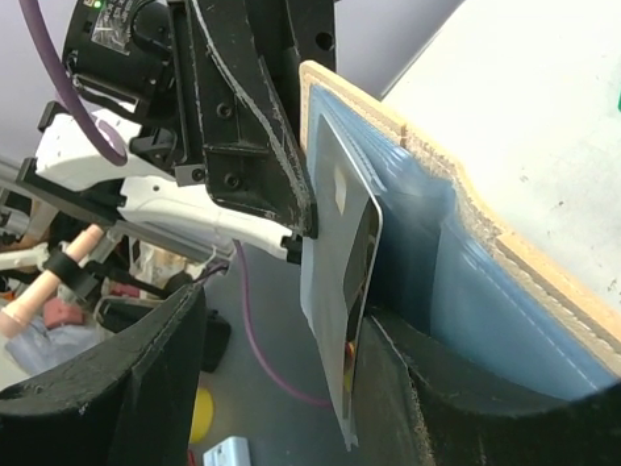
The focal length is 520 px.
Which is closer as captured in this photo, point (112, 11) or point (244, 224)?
point (112, 11)

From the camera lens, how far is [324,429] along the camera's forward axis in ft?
2.06

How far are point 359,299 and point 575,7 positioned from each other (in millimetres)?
609

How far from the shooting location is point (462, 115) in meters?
0.66

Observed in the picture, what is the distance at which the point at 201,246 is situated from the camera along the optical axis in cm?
91.2

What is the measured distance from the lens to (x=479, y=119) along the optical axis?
24.92 inches

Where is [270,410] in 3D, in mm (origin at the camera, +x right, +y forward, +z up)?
(-55, 707, -242)

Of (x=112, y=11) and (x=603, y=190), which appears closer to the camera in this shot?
(x=112, y=11)

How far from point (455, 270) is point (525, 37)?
62.1 cm

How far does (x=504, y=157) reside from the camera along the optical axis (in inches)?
23.13

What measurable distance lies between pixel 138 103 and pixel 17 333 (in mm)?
674

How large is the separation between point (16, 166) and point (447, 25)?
64.4 cm

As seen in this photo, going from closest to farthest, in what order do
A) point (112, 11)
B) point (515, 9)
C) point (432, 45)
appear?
1. point (112, 11)
2. point (515, 9)
3. point (432, 45)

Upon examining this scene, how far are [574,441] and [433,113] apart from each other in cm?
69.1

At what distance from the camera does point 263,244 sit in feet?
1.90

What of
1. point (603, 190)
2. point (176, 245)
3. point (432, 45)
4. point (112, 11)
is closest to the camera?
point (112, 11)

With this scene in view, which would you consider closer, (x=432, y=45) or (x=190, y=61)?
(x=190, y=61)

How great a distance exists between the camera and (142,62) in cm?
27.9

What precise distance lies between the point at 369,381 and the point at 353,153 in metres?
0.05

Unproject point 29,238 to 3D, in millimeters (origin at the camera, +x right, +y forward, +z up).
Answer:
(-520, 928, -11)

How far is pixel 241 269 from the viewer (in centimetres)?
87.4

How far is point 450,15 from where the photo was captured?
761 mm

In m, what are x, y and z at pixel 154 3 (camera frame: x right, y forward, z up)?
(-0.085, 0.275, 0.124)
